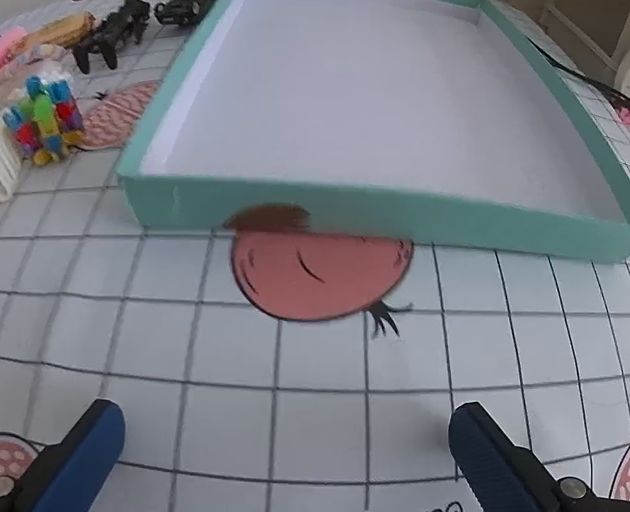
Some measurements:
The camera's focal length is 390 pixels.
The depth at the shallow teal tray @ <175, 205> is 14.0 centimetres.
The camera is separated from the tabletop @ <277, 369> by 11.9 centimetres.
Checking the small black car @ <188, 5> against the multicoloured block toy @ <44, 125>, the one with less depth is the multicoloured block toy.
Seen from the camera, of the wrapped snack bar @ <63, 29> and the surface at <131, 191> the further one is the wrapped snack bar @ <63, 29>.
In this image, the depth of the surface at <155, 322> is roughly 12.7 centimetres.
Taking depth into account, the multicoloured block toy @ <44, 125> and the wrapped snack bar @ <63, 29> are 18.3 centimetres apart.
The image puts the surface at <515, 0> at a depth of 45.3 centimetres.
